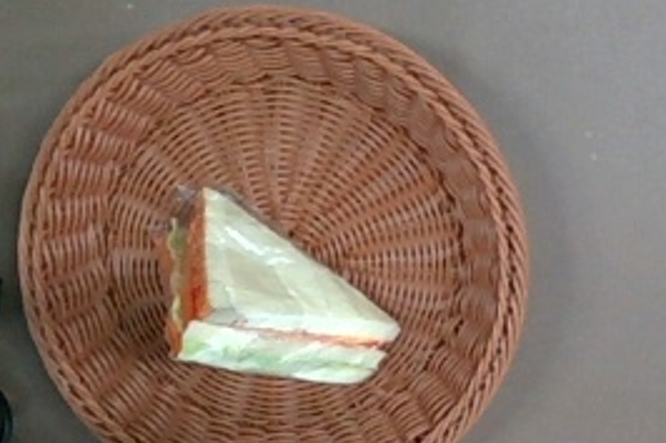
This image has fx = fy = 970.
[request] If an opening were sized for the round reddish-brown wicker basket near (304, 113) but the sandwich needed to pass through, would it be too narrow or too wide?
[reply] too wide
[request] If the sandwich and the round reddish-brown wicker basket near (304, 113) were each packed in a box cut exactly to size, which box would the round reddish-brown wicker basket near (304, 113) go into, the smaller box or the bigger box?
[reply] the bigger box
